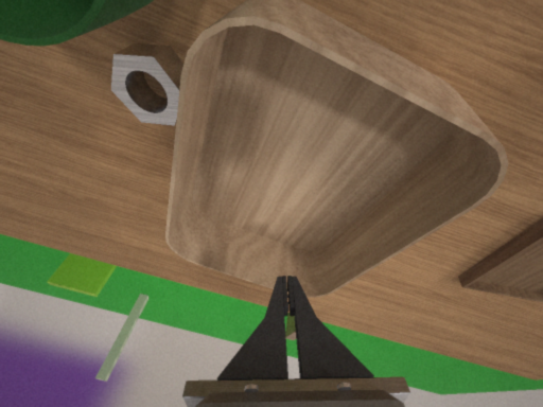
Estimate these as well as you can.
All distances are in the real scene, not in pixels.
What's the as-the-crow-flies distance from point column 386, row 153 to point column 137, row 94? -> About 163mm
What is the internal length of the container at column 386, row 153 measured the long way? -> About 186mm
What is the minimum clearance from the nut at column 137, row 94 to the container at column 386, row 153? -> About 9mm
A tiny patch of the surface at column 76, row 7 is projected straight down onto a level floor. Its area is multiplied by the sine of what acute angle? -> About 3 degrees
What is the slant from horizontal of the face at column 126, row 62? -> About 0 degrees
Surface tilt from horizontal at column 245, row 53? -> About 0 degrees
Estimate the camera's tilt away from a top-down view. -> About 48 degrees
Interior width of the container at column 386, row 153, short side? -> About 144mm
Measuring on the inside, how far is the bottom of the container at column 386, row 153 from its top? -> About 51mm
